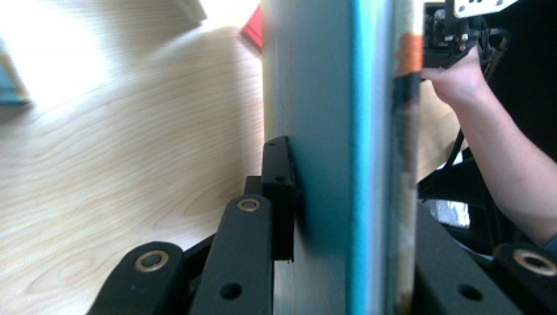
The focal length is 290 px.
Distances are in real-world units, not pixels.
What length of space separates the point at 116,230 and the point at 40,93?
12.4 cm

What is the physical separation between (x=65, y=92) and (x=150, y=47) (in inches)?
3.11

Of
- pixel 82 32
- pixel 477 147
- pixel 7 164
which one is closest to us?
pixel 7 164

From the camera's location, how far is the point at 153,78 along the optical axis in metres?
0.26

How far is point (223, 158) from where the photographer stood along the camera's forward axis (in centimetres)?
29.8

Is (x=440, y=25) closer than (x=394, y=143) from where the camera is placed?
No

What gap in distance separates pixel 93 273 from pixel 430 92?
0.54 m

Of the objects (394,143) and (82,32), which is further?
(82,32)

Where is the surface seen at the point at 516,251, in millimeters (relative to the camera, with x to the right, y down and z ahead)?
(50, 20, 60)

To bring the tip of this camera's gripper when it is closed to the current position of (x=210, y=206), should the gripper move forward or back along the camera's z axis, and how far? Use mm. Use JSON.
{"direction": "forward", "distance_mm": 181}

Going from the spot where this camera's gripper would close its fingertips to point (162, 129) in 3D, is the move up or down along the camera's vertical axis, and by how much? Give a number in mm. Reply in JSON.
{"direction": "up", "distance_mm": 28}

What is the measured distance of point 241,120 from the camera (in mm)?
307

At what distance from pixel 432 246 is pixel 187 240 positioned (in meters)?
0.26

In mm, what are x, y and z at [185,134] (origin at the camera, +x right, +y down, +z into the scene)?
(-90, -22, 277)

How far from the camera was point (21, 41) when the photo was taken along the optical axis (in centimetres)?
21.1

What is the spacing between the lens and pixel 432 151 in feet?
1.66

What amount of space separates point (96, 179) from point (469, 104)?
41.3cm

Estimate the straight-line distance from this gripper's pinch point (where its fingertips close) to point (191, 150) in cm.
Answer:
19.4

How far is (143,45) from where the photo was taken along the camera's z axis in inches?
10.03

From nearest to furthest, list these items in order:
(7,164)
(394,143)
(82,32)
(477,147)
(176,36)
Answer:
1. (394,143)
2. (7,164)
3. (82,32)
4. (176,36)
5. (477,147)

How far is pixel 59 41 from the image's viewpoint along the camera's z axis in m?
0.22

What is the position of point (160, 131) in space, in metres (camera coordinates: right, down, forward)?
(-0.110, -0.024, 0.265)

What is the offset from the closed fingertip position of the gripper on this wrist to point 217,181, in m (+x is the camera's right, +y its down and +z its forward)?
(-0.073, 0.023, 0.184)

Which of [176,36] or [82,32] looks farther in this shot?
[176,36]

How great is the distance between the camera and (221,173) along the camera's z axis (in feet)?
0.97

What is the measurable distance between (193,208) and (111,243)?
0.08 metres

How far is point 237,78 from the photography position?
11.94 inches
